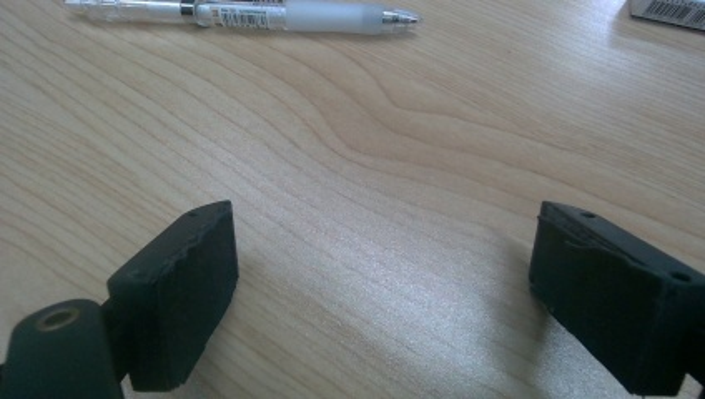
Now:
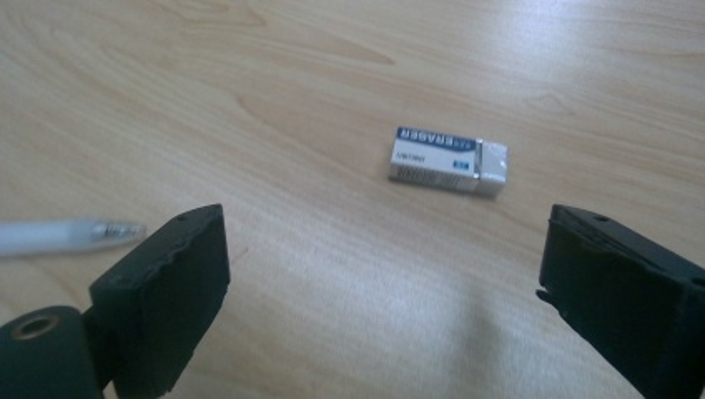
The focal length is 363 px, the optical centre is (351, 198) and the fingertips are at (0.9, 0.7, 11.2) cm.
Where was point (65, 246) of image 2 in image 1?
[357, 28]
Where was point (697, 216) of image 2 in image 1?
out of view
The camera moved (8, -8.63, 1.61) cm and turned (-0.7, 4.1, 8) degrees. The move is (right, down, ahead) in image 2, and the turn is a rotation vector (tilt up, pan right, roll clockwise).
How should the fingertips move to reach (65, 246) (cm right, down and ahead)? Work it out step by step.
Match in image 1: (357, 28)
Lens distortion: small
Without the rotation = (357, 28) rotated by (0.7, -4.1, -8) degrees = (307, 25)
Disparity in x = 307 − 65 = 242 px
Pixels from centre = 307 − 351 = -44 px
Depth = (focal length × move right − pixels from centre × move ahead) ÷ disparity = (363 × 8 − (-44) × 1.61) ÷ 242 = (2904 − (-70.84)) ÷ 242 = 2974.84 ÷ 242 = 12.3 cm
Right of the camera = (x − centre x) × depth ÷ focal length = (65 − 351) × 12.3 ÷ 363 = -9.7 cm
Down from the camera = (y − centre y) × depth ÷ focal length = (246 − 198) × 12.3 ÷ 363 = 1.6 cm
Offset = (right, down, depth) − fingertips = (-9.7, 1.6, 12.3) − (0.9, 0.7, 11.2) = (-10.6, 0.9, 1.1) cm
Would closing now pinch that exact spot? no
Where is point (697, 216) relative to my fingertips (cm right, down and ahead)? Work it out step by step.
Match in image 1: out of view, so can't triangulate
Depth by eye ≈ 13.5 cm
Right of the camera = (x − centre x) × depth ÷ focal length = (697 − 351) × 13.5 ÷ 363 = 12.9 cm
Down from the camera = (y − centre y) × depth ÷ focal length = (216 − 198) × 13.5 ÷ 363 = 0.7 cm
Offset = (right, down, depth) − fingertips = (12.9, 0.7, 13.5) − (0.9, 0.7, 11.2) = (12.0, 0.0, 2.3) cm
Would closing now pinch that exact spot? no
